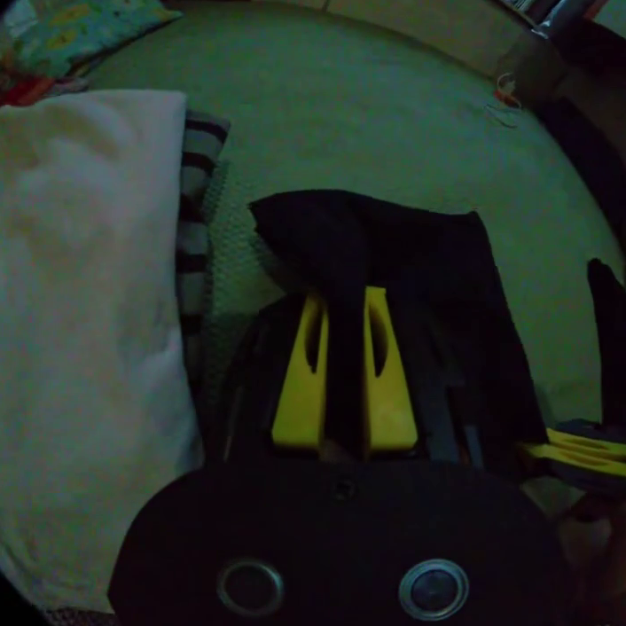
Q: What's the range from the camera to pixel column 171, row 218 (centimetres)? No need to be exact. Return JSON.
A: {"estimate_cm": 16}
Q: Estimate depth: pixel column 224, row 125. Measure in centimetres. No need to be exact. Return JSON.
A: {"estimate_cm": 21}
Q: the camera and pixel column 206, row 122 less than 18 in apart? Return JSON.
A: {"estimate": true}
